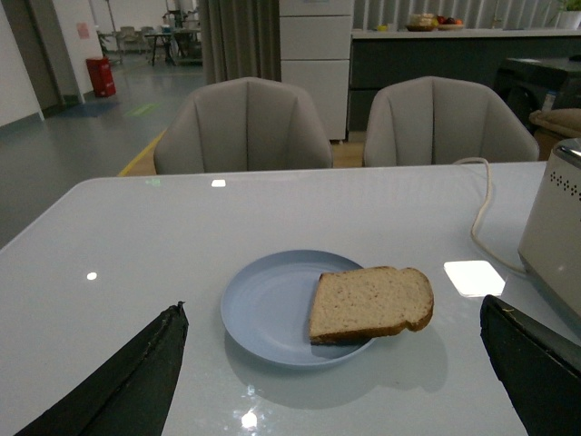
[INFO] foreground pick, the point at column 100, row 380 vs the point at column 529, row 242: point at column 100, row 380
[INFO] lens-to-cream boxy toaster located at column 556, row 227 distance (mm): 437
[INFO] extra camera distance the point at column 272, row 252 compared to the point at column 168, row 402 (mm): 425
